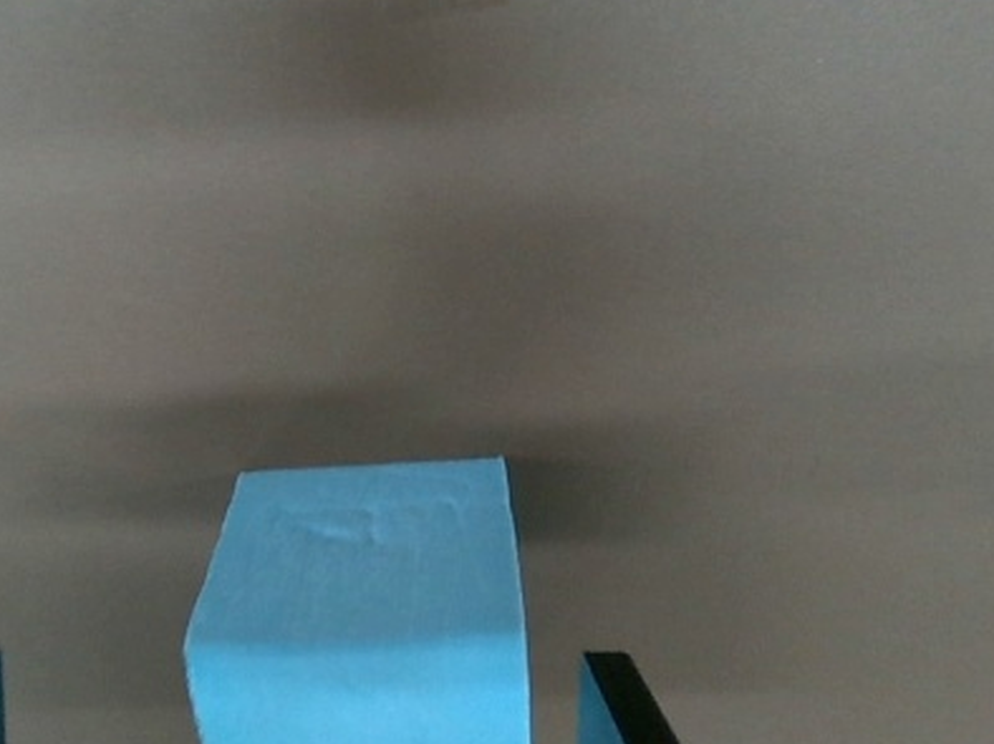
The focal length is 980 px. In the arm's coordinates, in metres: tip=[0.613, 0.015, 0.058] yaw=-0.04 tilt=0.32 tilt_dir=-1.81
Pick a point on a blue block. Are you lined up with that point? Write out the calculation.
Blue block: pixel (356, 641)
Going straight down, the gripper lands at: (331, 448)
Error right in the image ≈ 0.010 m
Error up in the image ≈ -0.005 m
Image right, in the arm's axes = (cos(yaw), sin(yaw)) = (cos(-0.04), sin(-0.04)) = (0.999, -0.040)
Image up, in the arm's axes = (-sin(yaw), cos(yaw)) = (0.040, 0.999)
Move = error right × image right + error up × image up = 0.010 × (0.999, -0.040) + (-0.005) × (0.040, 0.999) = (0.010, -0.005) m
Target = tip + move = (0.613, 0.015) + (0.010, -0.005) = (0.623, 0.010) m
Length of the move = √(0.010² + (-0.005)²) = 0.011 m
Lined up (within 0.02 m)? 0.011 < 0.02, so yes
